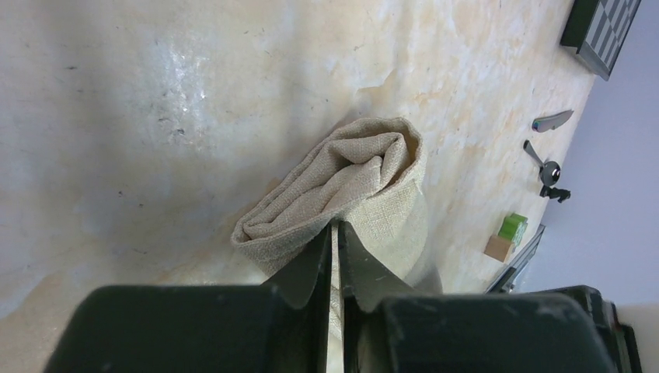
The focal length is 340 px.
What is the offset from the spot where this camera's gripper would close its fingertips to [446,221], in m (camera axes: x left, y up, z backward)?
(-0.095, -0.011, -0.137)

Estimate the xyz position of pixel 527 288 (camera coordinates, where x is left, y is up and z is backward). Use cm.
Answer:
(-47.6, -25.3, -82.4)

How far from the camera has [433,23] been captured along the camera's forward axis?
171 millimetres

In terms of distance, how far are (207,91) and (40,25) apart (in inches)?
1.51

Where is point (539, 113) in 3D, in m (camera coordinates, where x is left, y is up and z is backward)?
(-0.240, 0.086, -0.391)

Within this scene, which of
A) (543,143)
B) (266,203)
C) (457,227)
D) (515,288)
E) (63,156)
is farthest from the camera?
(515,288)

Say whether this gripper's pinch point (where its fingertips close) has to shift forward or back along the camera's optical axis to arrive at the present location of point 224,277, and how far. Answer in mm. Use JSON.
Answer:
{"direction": "back", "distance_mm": 21}

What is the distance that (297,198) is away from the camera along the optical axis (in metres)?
0.133

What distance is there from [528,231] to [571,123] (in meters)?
0.205

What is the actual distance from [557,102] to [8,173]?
535mm

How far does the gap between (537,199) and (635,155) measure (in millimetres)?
224

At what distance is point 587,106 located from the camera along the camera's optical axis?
645mm

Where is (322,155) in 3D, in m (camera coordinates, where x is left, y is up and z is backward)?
(0.005, 0.012, -0.137)

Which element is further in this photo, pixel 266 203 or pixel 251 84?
pixel 266 203

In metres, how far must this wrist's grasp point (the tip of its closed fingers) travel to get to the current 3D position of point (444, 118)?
0.116

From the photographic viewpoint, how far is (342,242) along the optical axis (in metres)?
0.118

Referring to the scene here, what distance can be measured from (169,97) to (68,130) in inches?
0.97

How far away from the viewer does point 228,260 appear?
0.126 meters

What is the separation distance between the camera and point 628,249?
0.663 meters

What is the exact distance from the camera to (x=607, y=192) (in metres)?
0.660

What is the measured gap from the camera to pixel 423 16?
0.537ft

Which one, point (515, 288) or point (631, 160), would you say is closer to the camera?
point (631, 160)

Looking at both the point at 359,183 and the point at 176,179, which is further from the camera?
the point at 359,183

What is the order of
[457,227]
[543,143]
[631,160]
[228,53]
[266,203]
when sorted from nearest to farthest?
[228,53] < [266,203] < [457,227] < [543,143] < [631,160]

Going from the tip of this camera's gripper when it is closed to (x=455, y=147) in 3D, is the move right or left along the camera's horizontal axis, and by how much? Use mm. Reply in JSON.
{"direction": "right", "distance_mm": 88}

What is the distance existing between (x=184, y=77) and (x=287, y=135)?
0.043 m

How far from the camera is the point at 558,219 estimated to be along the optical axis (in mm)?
738
